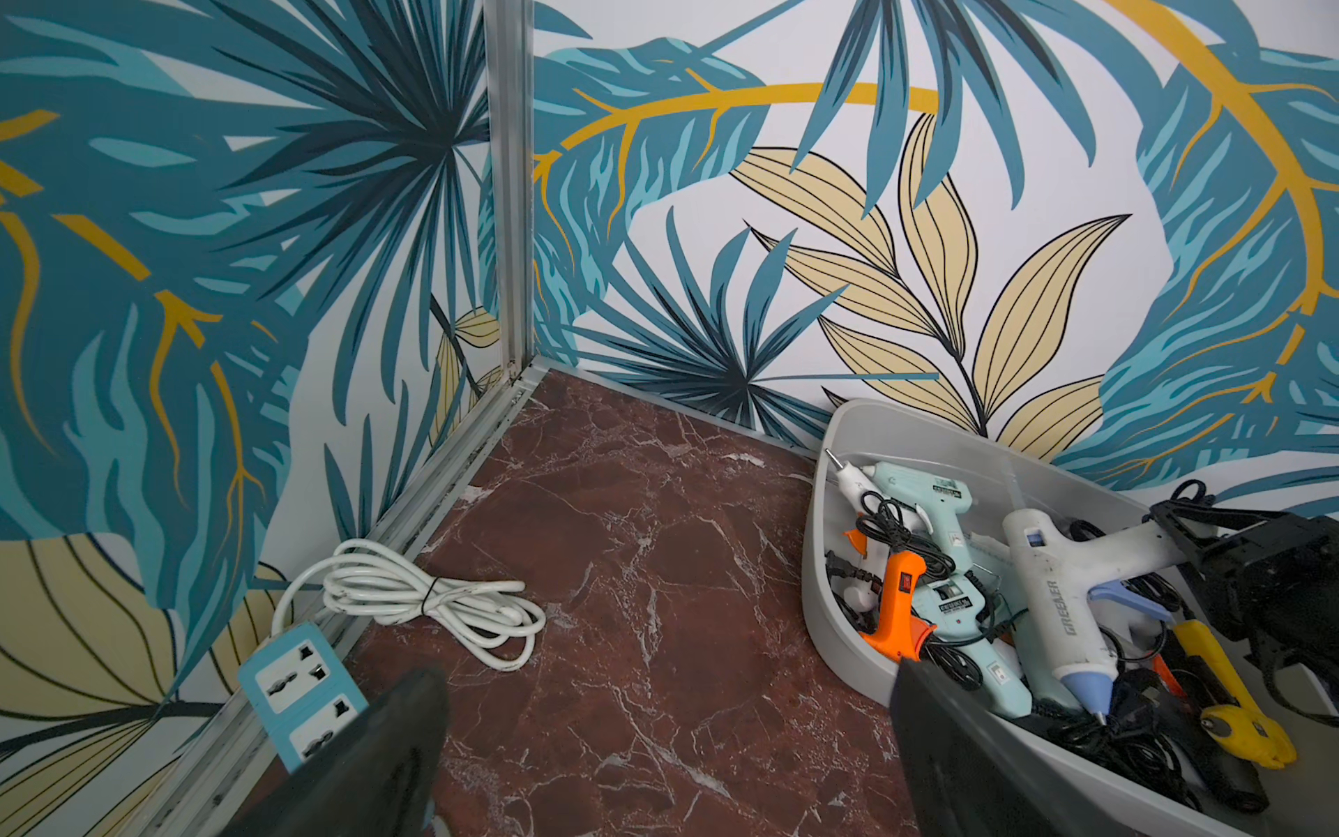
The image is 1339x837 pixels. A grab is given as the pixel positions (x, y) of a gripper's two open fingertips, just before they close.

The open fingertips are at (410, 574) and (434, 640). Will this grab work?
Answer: No

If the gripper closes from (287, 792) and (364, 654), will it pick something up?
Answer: Yes

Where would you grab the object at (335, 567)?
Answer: [[400, 645], [441, 571]]

